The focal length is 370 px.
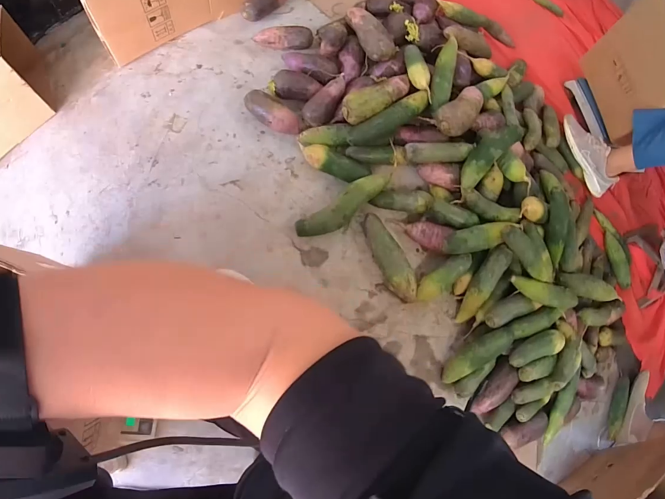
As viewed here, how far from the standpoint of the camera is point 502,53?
1021 mm

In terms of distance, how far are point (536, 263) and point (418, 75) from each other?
503 millimetres

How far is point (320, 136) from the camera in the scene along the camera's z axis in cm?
82.2

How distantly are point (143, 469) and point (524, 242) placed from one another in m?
0.984

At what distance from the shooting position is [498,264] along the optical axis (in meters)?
0.724

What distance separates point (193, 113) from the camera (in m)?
0.839

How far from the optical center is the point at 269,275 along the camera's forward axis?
778 mm

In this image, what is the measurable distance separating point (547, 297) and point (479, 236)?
215mm

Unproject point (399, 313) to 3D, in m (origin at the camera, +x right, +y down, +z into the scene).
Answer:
(0.152, 0.140, 0.803)

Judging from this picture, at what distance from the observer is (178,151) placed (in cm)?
82.3

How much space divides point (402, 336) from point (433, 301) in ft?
0.350

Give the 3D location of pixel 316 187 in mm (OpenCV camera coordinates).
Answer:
(-36, -142, 833)

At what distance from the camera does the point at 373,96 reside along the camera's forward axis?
2.520 feet

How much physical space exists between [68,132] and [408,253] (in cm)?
97.8

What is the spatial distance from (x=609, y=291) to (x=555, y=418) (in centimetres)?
35.8

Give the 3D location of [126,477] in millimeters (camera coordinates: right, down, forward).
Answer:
(-478, 530, 634)

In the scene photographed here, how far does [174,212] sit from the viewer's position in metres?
0.787

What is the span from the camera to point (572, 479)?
685mm
